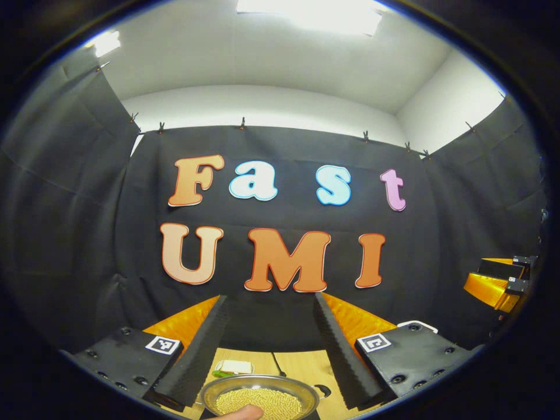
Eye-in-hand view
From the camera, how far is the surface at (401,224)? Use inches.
31.5 in

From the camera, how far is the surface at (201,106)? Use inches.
72.2 in

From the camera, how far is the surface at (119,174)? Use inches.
28.0 in

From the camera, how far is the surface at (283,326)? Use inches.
24.7 in

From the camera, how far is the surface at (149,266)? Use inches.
25.4 in

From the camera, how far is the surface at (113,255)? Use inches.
21.9 in

